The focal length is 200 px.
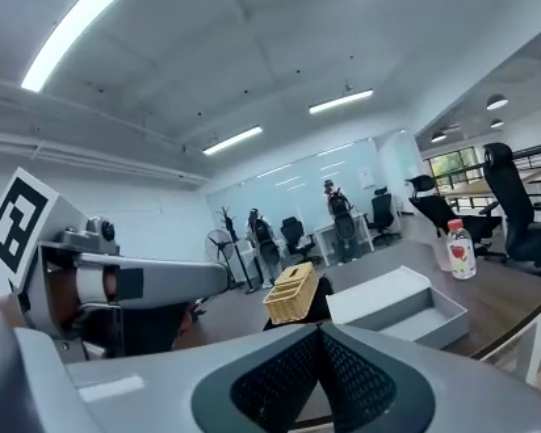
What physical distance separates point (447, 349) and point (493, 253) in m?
2.015

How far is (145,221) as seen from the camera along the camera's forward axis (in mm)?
3566

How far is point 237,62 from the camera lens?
2.867 meters

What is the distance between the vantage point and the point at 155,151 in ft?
12.822

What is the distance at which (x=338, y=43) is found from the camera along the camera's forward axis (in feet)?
8.615

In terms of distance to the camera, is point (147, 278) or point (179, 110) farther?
point (179, 110)

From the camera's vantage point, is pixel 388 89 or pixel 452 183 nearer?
pixel 452 183

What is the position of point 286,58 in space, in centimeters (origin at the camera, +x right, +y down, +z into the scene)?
(14.0, -268.1, 292.1)

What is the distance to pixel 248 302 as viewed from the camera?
96.9 centimetres

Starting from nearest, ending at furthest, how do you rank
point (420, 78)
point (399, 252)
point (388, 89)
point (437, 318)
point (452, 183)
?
point (437, 318) < point (399, 252) < point (420, 78) < point (452, 183) < point (388, 89)

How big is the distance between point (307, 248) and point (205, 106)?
352.8 centimetres

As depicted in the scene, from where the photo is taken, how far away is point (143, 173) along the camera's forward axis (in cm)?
362.5

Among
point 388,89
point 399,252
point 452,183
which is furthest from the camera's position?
point 388,89

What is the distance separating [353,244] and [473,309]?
319.8 centimetres

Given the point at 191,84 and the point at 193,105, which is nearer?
the point at 191,84

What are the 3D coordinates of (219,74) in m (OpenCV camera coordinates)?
(-0.946, -2.362, 3.039)

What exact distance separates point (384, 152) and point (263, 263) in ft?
12.305

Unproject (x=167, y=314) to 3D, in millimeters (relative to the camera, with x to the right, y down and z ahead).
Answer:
(-78, 69, 135)

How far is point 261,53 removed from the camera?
9.045 ft

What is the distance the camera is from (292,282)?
713mm

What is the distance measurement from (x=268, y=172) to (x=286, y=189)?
60.3 cm

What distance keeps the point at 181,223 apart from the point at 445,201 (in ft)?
15.134

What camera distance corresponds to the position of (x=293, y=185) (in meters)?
4.496
